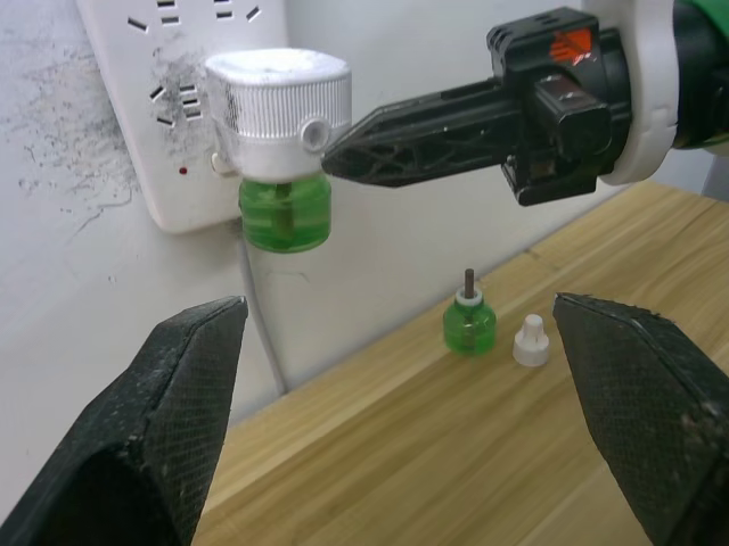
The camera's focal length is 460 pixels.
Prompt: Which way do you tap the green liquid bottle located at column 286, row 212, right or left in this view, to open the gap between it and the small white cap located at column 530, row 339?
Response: Left.

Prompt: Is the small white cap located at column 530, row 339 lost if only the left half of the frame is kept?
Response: Yes.

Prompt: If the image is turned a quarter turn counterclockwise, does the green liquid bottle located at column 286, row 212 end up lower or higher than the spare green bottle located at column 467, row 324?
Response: Lower.

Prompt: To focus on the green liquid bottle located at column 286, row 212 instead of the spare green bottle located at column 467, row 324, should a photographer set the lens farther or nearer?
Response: Nearer.

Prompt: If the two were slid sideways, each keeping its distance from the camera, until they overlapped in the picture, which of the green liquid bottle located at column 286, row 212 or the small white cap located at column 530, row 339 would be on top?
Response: The green liquid bottle.

